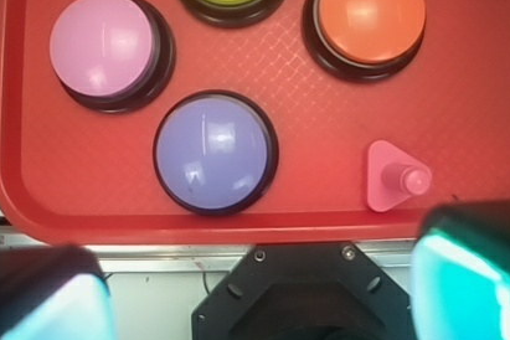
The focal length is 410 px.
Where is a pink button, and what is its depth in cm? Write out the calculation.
Pixel: (104, 45)
Endpoints: (55, 68), (148, 21)
Span in the image = sqrt((148 - 55)**2 + (68 - 21)**2) = 104 px
Actual span ~ 6.9 cm
Depth = focal length * actual span / span in the image = 410 * 6.9 / 104 = 27.2 cm
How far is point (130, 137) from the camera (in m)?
0.30
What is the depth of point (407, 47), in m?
0.27
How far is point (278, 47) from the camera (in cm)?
30.4
